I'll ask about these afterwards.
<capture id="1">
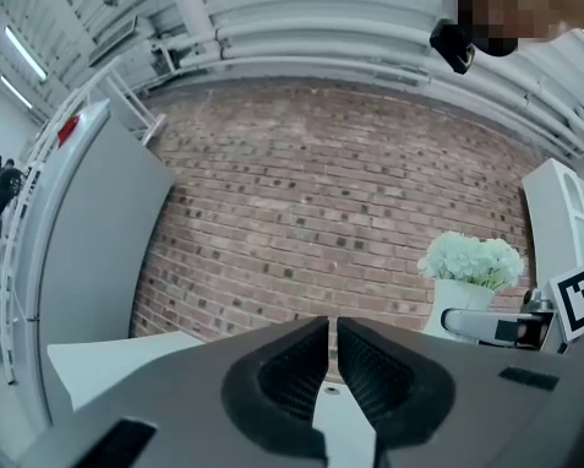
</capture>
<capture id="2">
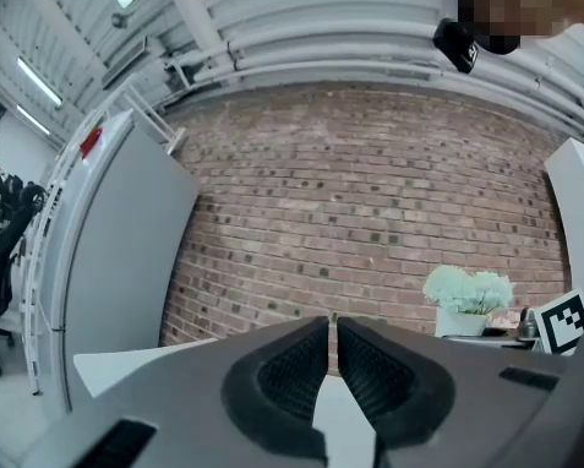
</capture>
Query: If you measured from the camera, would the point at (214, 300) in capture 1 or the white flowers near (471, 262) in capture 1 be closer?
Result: white flowers near (471, 262) in capture 1
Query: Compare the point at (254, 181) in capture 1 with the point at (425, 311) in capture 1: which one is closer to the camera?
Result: point at (425, 311) in capture 1
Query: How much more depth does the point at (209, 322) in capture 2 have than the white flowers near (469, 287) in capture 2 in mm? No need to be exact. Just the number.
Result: 679
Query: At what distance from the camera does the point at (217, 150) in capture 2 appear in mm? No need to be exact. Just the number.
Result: 1195
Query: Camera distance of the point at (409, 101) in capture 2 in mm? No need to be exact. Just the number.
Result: 897
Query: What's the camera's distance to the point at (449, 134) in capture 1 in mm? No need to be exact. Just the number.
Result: 820
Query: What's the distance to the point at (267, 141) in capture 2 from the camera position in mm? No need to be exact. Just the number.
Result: 1078
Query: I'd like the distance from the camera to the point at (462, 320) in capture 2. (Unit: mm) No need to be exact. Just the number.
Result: 163
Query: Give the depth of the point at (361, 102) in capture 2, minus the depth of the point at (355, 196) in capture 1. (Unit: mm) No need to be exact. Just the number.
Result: 172
